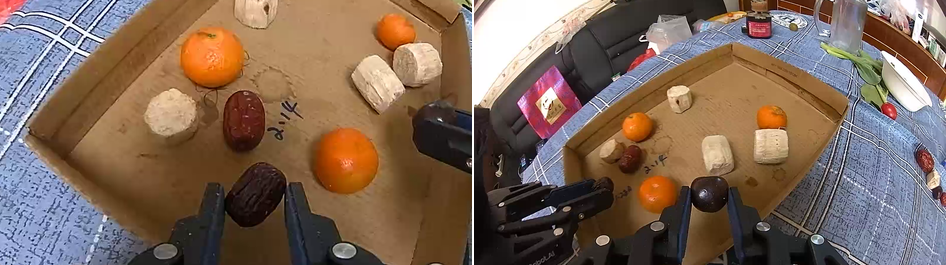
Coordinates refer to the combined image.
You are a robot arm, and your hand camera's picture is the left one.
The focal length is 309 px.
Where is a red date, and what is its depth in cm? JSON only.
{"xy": [244, 119], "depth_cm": 15.2}
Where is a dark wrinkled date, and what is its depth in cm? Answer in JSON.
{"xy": [255, 195], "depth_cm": 11.7}
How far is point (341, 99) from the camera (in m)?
0.194
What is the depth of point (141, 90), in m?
0.172
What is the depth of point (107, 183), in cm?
13.9
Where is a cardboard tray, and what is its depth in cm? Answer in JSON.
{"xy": [156, 33], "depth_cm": 17.7}
